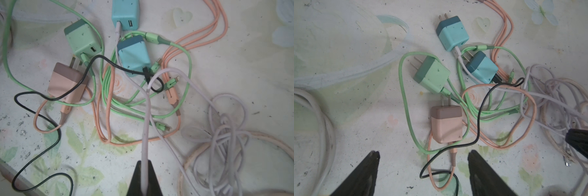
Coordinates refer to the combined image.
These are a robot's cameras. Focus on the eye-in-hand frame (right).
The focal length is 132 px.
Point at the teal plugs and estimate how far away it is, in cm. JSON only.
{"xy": [452, 32], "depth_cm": 22.2}
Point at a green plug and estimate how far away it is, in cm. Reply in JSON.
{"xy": [431, 73], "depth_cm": 19.6}
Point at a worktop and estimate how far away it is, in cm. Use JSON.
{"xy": [343, 133], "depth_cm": 17.7}
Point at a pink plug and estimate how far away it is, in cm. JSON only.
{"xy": [445, 125], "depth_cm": 18.1}
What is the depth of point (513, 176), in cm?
22.4
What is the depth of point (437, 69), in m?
0.20
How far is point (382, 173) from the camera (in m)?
0.18
